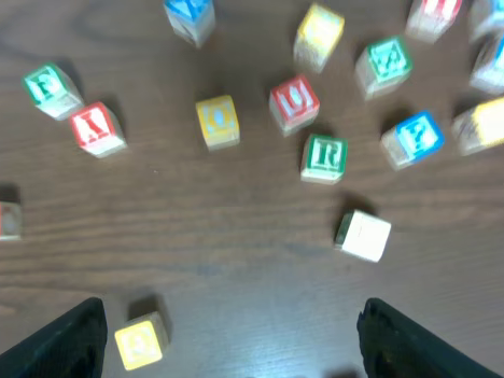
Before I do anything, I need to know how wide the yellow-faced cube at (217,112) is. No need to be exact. 3 cm
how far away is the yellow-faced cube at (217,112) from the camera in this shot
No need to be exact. 28 cm
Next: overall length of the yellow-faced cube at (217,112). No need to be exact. 4 cm
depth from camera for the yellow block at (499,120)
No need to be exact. 27 cm
